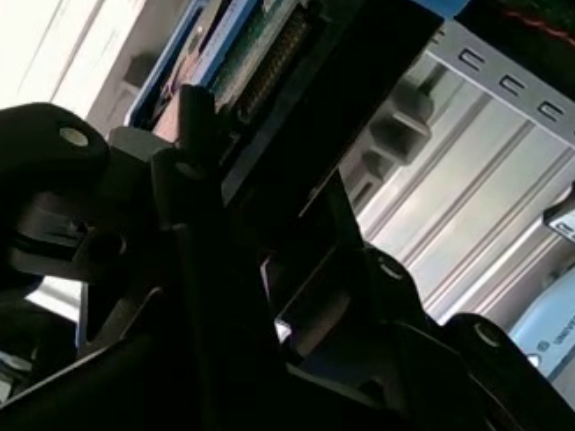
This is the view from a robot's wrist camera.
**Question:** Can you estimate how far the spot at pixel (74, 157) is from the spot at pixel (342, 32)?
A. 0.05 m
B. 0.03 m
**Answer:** A

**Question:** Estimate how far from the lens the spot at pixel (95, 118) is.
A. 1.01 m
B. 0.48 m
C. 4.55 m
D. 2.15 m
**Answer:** B

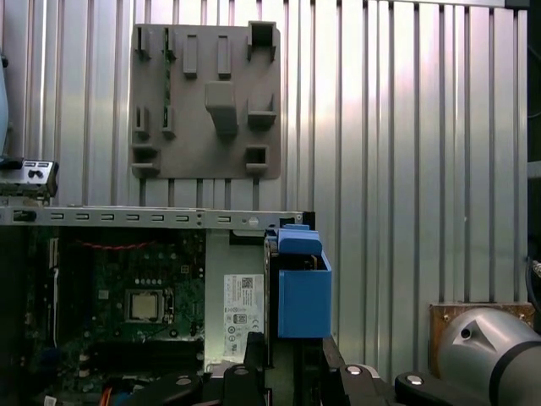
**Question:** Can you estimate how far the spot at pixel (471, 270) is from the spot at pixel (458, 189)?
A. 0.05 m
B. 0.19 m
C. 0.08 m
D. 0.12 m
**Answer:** D

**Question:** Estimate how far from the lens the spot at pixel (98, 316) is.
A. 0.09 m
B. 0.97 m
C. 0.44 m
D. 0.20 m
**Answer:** C

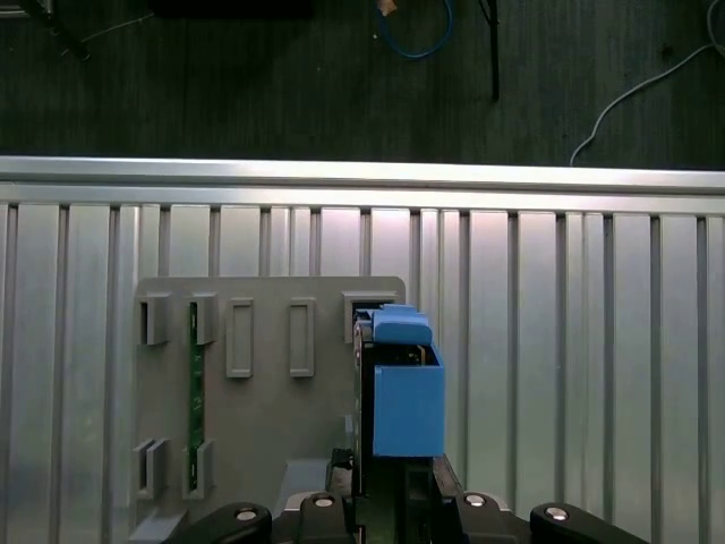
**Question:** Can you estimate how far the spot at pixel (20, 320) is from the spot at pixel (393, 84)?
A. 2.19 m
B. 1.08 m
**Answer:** B

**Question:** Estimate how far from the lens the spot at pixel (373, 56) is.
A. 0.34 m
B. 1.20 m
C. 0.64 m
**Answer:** B

